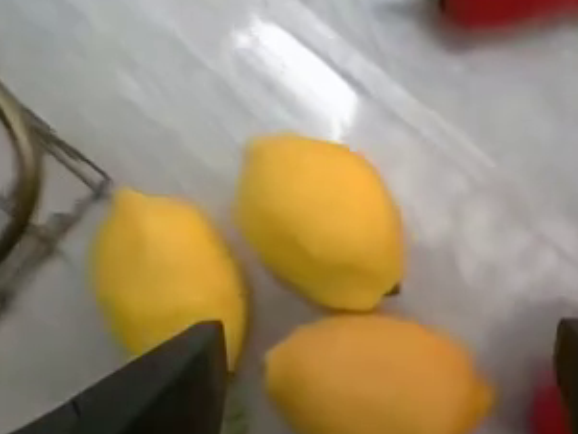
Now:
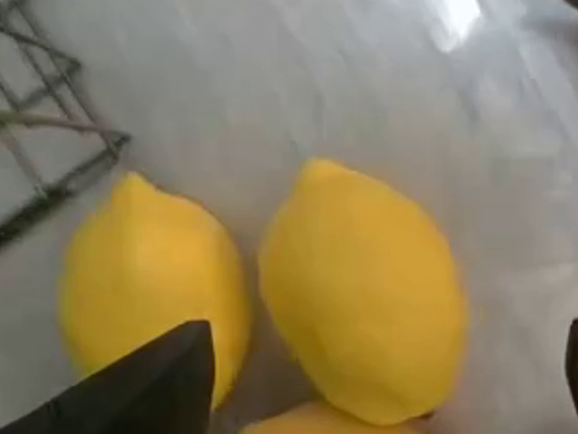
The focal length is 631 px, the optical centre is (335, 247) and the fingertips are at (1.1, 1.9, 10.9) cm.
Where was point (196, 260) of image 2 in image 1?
[193, 235]
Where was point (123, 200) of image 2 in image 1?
[127, 208]
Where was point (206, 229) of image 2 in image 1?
[192, 214]
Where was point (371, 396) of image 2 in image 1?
[351, 286]
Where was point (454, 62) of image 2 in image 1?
[331, 53]
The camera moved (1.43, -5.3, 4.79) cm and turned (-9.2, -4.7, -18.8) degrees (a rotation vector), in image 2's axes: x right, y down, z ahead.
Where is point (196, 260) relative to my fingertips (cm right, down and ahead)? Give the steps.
Match in image 1: (193, 235)
Lens distortion: small
With the camera's turn undone = (193, 235) rotated by (9.2, 4.7, 18.8) degrees = (271, 98)
Disparity in y = 98 - 260 = -162 px
Pixels from centre = 98 - 247 = -149 px
Depth = (focal length · move down - pixels from centre · move ahead) / disparity = (631 · (-5.3) - (-149) · 4.79) / (-162) = (-3344.3 - (-713.71)) / (-162) = -2630.59 / (-162) = 16.2 cm
Right of the camera = (x - centre x) · depth / focal length = (196 - 335) · 16.2 / 631 = -3.6 cm
Down from the camera = (y - centre y) · depth / focal length = (260 - 247) · 16.2 / 631 = 0.3 cm
From the fingertips = (right, down, depth) - fingertips = (-3.6, 0.3, 16.2) - (1.1, 1.9, 10.9) = (-4.7, -1.6, 5.3) cm
Would closing now pinch that exact spot? no
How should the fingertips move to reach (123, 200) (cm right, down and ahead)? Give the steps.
Match in image 1: (127, 208)
Lens distortion: small
With the camera's turn undone = (127, 208) rotated by (9.2, 4.7, 18.8) degrees = (217, 50)
Disparity in y = 50 - 200 = -150 px
Pixels from centre = 50 - 247 = -197 px
Depth = (focal length · move down - pixels from centre · move ahead) / disparity = (631 · (-5.3) - (-197) · 4.79) / (-150) = (-3344.3 - (-943.63)) / (-150) = -2400.67 / (-150) = 16.0 cm
Right of the camera = (x - centre x) · depth / focal length = (123 - 335) · 16.0 / 631 = -5.4 cm
Down from the camera = (y - centre y) · depth / focal length = (200 - 247) · 16.0 / 631 = -1.2 cm
From the fingertips = (right, down, depth) - fingertips = (-5.4, -1.2, 16.0) - (1.1, 1.9, 10.9) = (-6.5, -3.1, 5.1) cm
Would closing now pinch that exact spot? no
